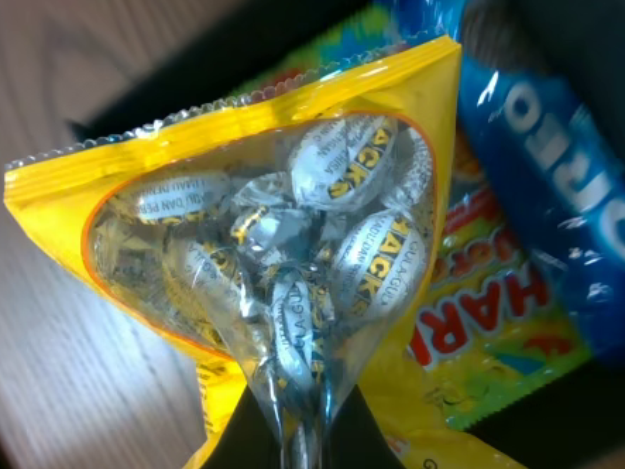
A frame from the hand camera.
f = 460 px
So how far is point (515,250) from the blue Oreo packet at (580,147)?
Options: 0.5 in | 0.9 in | 1.9 in

1.9 in

Do you think the blue Oreo packet at (580,147) or point (375,280) is closer to the camera?
Options: point (375,280) | the blue Oreo packet at (580,147)

point (375,280)

Now determine: point (4,336) or point (515,250), which is farther from the camera?
Options: point (4,336) | point (515,250)

point (4,336)

Would you say point (574,47) lies more than 3.2 in from where the camera is?
Options: No | Yes

Yes

How far back from the lens is point (395,103)?
Options: 3.7 in | 16.2 in | 7.8 in

3.7 in

Which is closer to the camera if you compare point (247,141) and point (617,301)?
Options: point (617,301) | point (247,141)

point (247,141)

